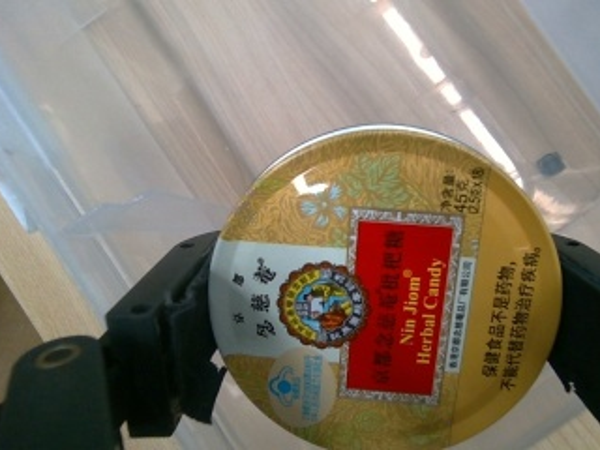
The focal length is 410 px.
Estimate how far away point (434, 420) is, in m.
0.07
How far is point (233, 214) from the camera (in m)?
0.07
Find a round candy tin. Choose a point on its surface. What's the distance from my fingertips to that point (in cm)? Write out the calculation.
Where the fingertips would meet: pixel (370, 248), depth ≈ 11.2 cm
Round candy tin: pixel (385, 276), depth ≈ 6.8 cm
Forward = object depth - fingertip depth = 6.8 - 11.2 = -4.4 cm
Right of the fingertips ≈ -0.1 cm
Down from the fingertips ≈ 0.2 cm
Distance = sqrt(forward^2 + right^2 + down^2) = sqrt((-4.4)^2 + (-0.1)^2 + 0.2^2) = 4.4 cm
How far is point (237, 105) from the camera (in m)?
0.20
